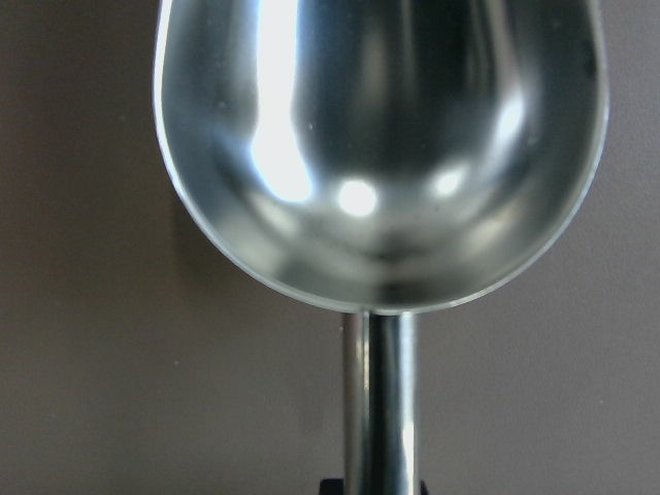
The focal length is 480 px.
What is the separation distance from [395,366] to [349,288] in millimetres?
22

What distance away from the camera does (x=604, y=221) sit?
159 mm

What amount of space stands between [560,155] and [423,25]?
49mm

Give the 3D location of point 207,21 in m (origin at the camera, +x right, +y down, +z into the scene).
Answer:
(-0.029, -0.054, 0.113)

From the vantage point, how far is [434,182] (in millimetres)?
127

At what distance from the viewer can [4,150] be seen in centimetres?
14.5

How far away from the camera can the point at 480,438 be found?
0.570 ft

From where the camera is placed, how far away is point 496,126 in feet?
0.41

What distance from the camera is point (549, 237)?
0.12m

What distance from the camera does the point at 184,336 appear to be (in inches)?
6.32

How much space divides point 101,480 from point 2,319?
67 millimetres

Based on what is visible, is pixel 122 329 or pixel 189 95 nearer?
pixel 189 95

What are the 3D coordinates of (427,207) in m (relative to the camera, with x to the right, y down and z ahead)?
(0.025, -0.010, 0.126)

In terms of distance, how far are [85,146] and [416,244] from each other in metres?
0.10

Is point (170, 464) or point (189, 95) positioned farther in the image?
point (170, 464)

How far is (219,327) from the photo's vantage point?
160 millimetres

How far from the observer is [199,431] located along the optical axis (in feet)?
0.55

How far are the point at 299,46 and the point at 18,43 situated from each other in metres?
0.09

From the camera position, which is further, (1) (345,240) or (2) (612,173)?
(2) (612,173)

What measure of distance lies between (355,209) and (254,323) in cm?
5.9

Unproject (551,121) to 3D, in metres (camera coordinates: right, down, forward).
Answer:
(0.057, -0.032, 0.123)
